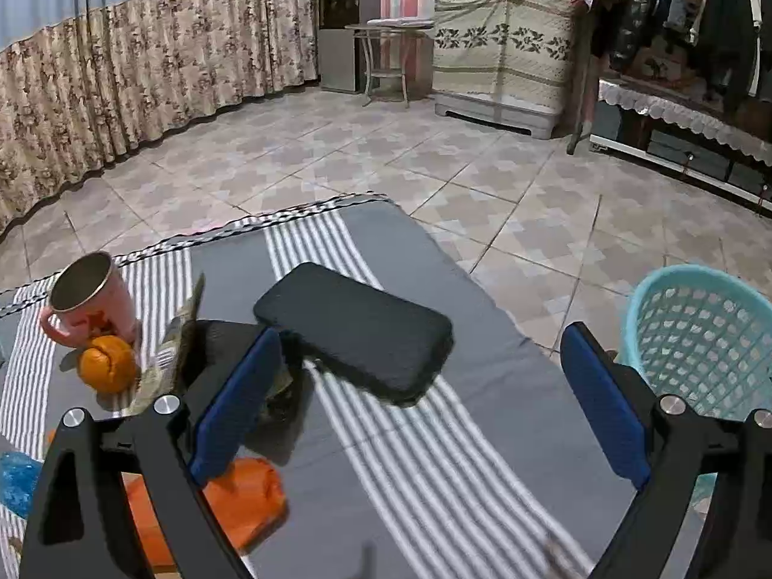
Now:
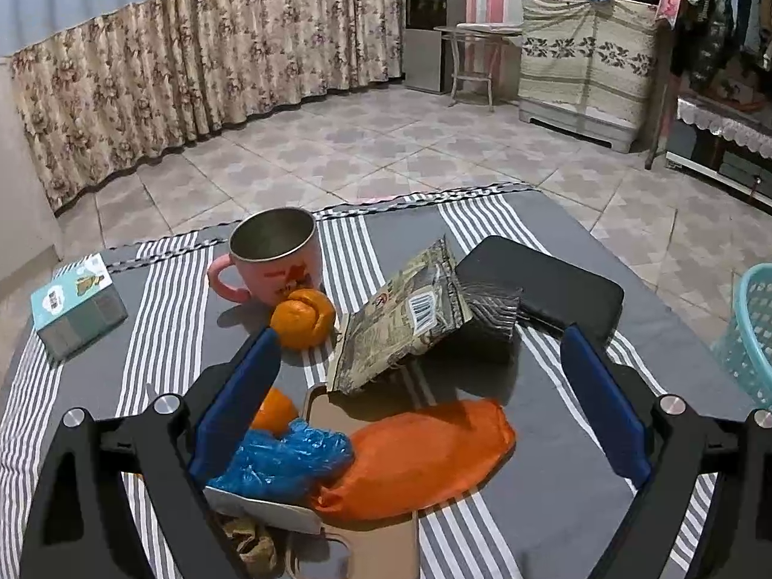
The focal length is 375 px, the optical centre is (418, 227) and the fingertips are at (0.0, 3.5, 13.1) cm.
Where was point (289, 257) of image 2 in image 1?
[82, 307]
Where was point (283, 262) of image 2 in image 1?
[79, 312]
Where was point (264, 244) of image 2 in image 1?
[75, 294]
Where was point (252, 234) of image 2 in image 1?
[68, 284]
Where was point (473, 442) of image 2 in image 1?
[234, 505]
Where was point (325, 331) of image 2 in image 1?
[124, 377]
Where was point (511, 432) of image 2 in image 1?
[284, 497]
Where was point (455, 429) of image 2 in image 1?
[217, 489]
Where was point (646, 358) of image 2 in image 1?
[476, 411]
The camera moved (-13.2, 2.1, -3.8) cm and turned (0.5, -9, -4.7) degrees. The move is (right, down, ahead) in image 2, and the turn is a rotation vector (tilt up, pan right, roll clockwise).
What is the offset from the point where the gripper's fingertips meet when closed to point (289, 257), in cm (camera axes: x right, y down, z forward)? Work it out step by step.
In image 1: (82, 307)
Lens distortion: too large to triangulate
Depth ≈ 27.6 cm
Right of the camera ≈ -9.9 cm
Down from the camera ≈ 2.3 cm
From the fingertips = (right, down, depth) - fingertips = (-9.9, 2.3, 27.6) - (0.0, 3.5, 13.1) = (-9.9, -1.2, 14.5) cm
Is that point where the fingertips would close? no
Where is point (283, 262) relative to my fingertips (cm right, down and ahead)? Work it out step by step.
In image 1: (79, 312)
Lens distortion: too large to triangulate
Depth ≈ 27.5 cm
Right of the camera ≈ -10.4 cm
Down from the camera ≈ 2.7 cm
From the fingertips = (right, down, depth) - fingertips = (-10.4, 2.7, 27.5) - (0.0, 3.5, 13.1) = (-10.4, -0.8, 14.4) cm
Is that point where the fingertips would close? no
